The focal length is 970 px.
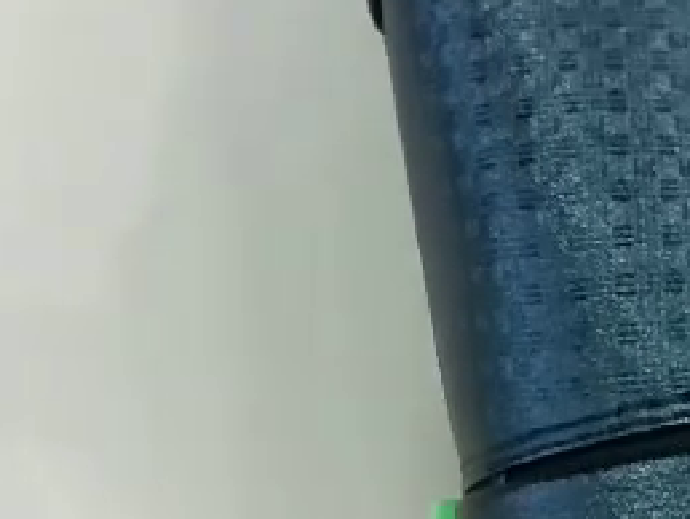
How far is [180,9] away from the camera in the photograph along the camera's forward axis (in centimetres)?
20.3

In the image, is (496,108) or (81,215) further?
(81,215)

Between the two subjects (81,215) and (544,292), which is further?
(81,215)

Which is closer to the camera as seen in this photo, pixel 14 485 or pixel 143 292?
pixel 143 292

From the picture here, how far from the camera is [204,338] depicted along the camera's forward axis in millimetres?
233

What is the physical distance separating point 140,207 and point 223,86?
0.04m

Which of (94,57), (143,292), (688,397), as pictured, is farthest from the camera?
(143,292)

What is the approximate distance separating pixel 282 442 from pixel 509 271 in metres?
0.14

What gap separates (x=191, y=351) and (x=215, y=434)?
24 mm

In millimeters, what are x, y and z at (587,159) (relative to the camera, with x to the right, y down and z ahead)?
(26, -11, 102)

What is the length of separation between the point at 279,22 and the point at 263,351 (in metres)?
0.08

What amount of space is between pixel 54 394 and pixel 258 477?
0.192 ft

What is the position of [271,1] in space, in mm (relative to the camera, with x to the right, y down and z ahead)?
(-16, -53, 198)

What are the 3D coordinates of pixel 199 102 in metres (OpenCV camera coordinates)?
(-0.032, -0.034, 0.210)

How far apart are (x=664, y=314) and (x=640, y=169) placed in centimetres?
1.6

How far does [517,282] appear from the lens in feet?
0.35

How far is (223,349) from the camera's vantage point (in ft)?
0.77

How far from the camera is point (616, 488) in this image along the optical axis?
0.10m

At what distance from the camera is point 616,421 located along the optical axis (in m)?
0.10

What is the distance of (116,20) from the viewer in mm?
207

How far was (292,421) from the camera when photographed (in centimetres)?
23.7

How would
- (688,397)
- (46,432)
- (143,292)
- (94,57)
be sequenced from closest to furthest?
(688,397)
(94,57)
(143,292)
(46,432)

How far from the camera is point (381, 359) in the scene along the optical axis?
0.23 m
